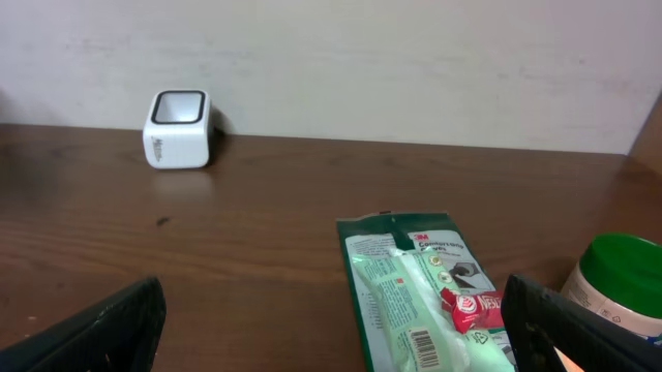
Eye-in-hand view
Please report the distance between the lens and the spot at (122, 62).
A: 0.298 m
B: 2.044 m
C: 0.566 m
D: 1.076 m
C
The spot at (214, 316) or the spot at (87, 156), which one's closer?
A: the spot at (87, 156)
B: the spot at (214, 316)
B
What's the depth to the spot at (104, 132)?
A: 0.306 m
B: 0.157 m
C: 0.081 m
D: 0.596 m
D
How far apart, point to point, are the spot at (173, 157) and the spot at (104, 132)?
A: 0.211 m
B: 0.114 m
A
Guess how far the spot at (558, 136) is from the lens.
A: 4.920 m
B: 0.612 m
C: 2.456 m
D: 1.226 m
B
